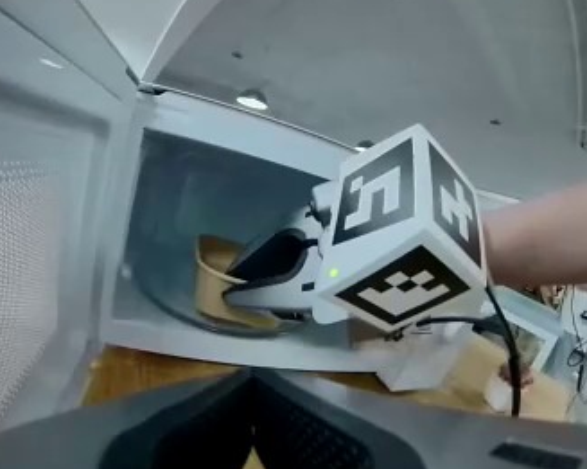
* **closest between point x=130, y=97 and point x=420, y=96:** point x=130, y=97
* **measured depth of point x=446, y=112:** 485.5 cm
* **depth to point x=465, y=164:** 528.8 cm
